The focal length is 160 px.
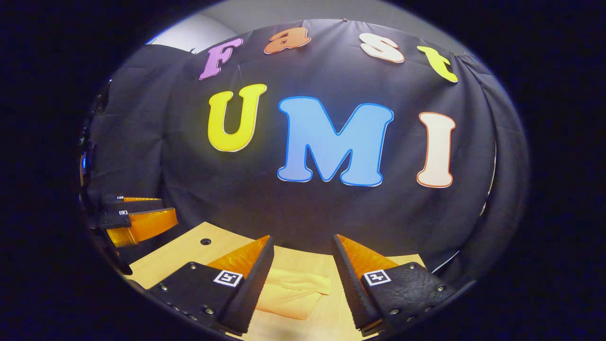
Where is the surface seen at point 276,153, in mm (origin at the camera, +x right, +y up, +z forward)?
(-95, 82, 510)

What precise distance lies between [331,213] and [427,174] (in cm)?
39.0

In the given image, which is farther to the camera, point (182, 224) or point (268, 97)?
point (182, 224)

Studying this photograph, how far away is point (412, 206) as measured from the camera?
444 millimetres

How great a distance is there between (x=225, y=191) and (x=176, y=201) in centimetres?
36.2

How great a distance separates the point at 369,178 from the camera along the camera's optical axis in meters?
0.46

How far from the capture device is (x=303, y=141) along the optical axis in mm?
476

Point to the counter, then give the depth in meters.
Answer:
[189,251], 0.438 meters

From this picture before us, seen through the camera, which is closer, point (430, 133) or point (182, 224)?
point (430, 133)

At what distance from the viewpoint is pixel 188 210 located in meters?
0.59

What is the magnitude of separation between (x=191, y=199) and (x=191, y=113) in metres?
0.47

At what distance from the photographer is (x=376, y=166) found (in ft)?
1.46

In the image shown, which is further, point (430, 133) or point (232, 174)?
point (232, 174)

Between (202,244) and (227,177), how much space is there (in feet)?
1.28

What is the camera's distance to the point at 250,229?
1.953 feet

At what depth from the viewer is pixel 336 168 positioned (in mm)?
473

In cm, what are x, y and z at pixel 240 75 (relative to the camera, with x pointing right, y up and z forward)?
(-27.2, 48.2, 47.9)

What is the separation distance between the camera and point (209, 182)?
56.5cm
